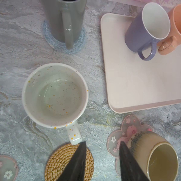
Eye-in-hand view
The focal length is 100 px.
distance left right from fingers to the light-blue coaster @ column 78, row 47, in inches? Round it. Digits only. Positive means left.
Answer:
+2
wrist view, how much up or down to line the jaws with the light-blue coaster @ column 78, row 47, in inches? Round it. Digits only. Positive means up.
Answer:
+2
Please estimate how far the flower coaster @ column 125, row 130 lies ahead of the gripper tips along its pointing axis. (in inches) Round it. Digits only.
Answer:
6
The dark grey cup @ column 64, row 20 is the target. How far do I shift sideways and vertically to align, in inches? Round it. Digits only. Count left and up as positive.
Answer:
+2, +4
